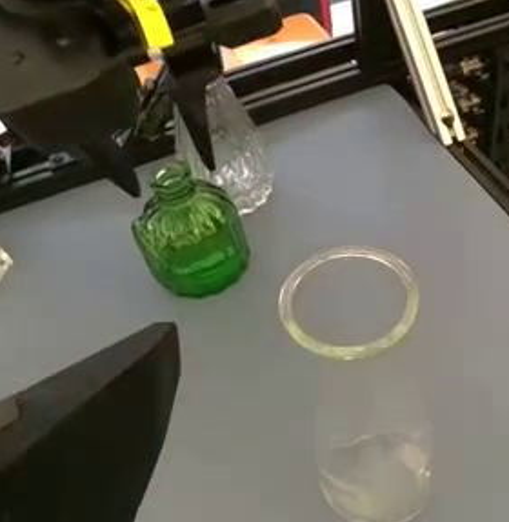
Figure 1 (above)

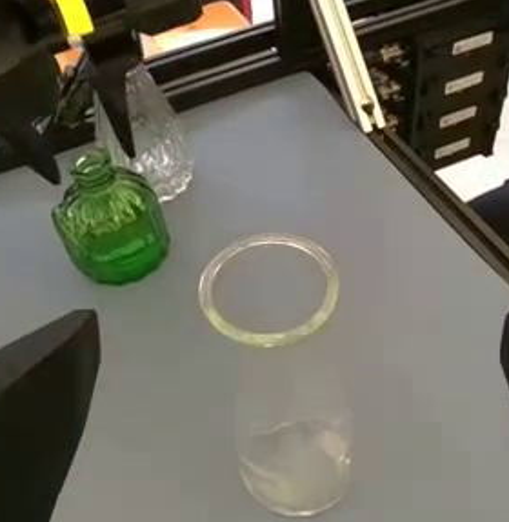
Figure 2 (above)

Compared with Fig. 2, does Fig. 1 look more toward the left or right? Left.
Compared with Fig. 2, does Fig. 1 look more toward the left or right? Left.
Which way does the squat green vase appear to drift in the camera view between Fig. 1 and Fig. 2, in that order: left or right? Left.
